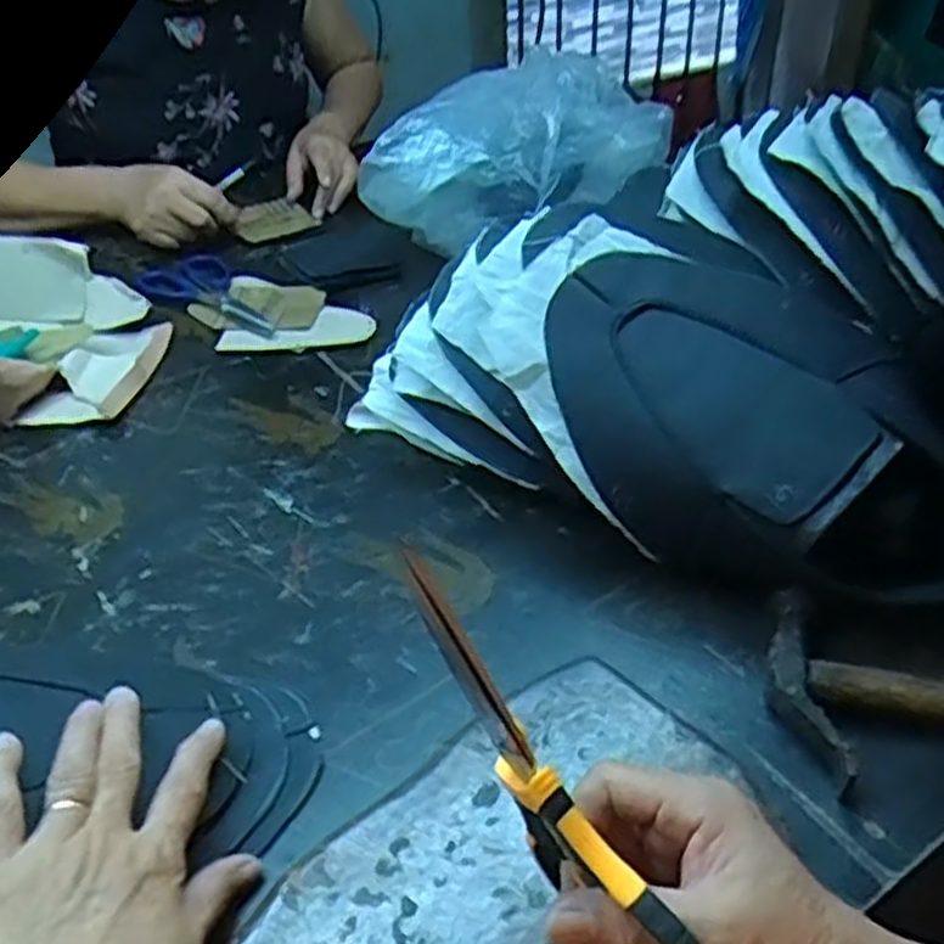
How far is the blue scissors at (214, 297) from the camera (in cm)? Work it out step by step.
Edge pixels: (144, 271), (273, 334)
Physical size parallel to the image plane ≈ 13.0 cm
Size in the image = √((273 − 144)² + (334 − 271)²) = 144 px
Focal length ≈ 930 px
Distance = focal length × physical size / size in the image = 930 × 13.0 / 144 = 84.0 cm
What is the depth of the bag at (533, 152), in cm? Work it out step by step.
Edge pixels: (370, 211), (661, 104)
Physical size parallel to the image plane ≈ 29.9 cm
Size in the image = √((661 − 370)² + (211 − 104)²) = 310 px
Distance = focal length × physical size / size in the image = 930 × 29.9 / 310 = 89.7 cm
